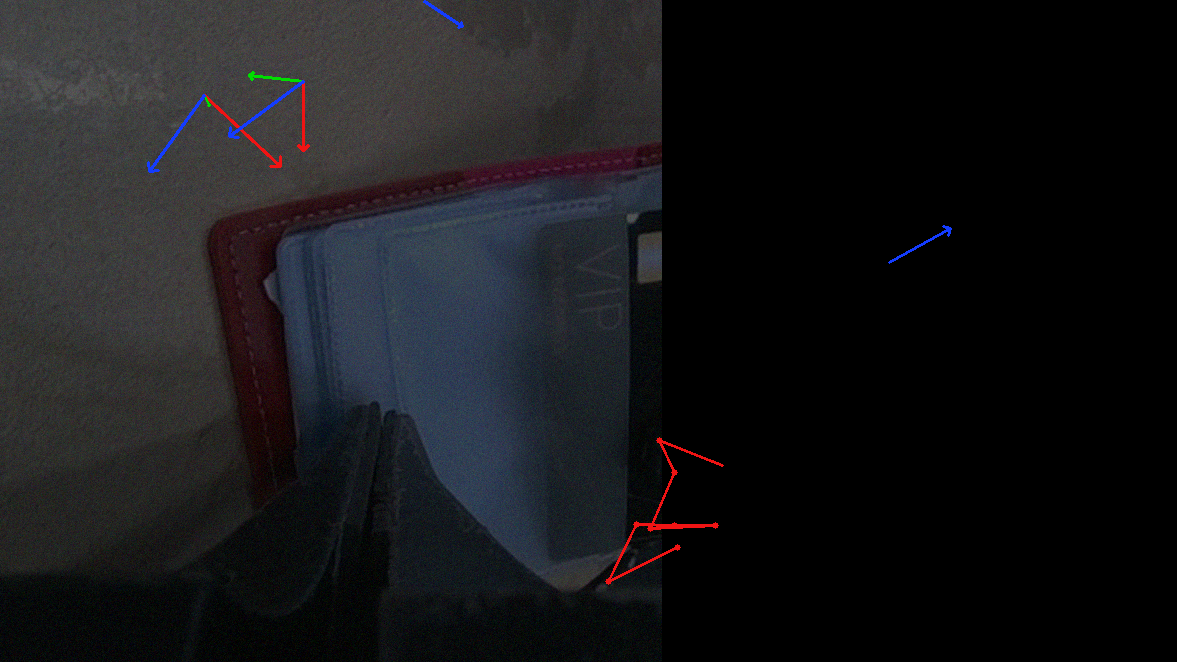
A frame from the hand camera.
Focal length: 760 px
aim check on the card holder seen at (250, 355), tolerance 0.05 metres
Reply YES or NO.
YES.

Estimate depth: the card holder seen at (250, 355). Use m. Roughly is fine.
About 0.14 metres.

